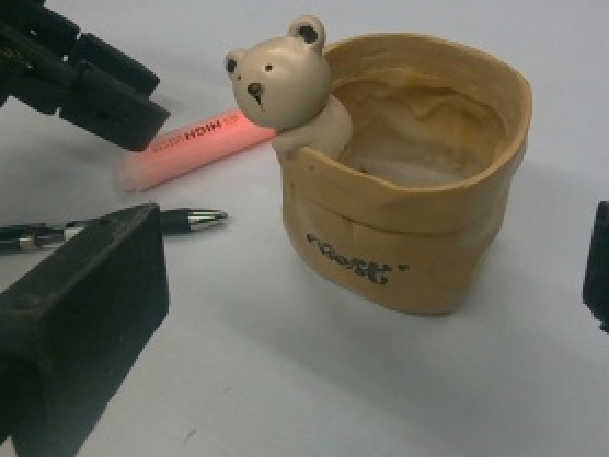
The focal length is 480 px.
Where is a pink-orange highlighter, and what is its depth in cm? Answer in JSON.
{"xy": [187, 147], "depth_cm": 23.4}
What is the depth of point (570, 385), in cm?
15.5
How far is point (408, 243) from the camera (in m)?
0.139
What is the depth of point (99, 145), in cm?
26.8
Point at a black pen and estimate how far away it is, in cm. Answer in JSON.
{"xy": [31, 237], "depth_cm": 21.9}
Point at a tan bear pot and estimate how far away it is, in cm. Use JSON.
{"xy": [393, 211], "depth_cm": 12.9}
